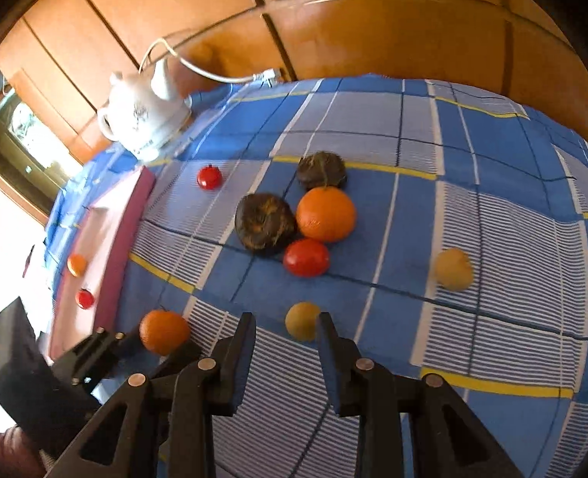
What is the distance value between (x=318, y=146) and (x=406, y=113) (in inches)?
4.69

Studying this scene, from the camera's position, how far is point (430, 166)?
0.184m

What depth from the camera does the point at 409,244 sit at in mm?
156

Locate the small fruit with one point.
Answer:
(302, 320)

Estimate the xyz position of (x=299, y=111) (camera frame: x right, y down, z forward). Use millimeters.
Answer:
(9, -173, 286)

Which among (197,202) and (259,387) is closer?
(259,387)

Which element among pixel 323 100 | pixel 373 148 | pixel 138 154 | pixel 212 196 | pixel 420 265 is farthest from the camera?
pixel 138 154

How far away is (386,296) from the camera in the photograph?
0.142 metres

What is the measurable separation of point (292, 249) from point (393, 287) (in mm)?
73

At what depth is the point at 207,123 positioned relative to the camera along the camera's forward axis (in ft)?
1.172

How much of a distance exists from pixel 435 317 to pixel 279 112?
0.307 metres

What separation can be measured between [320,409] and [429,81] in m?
0.417

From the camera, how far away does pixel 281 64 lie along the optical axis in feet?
1.157

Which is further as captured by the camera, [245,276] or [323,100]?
[323,100]

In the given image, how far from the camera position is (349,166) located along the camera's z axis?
0.209 metres

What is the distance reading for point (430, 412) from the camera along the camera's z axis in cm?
4.4

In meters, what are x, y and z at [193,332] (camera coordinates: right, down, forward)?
(-0.080, 0.073, 0.164)

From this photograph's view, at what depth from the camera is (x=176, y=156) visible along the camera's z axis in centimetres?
31.7
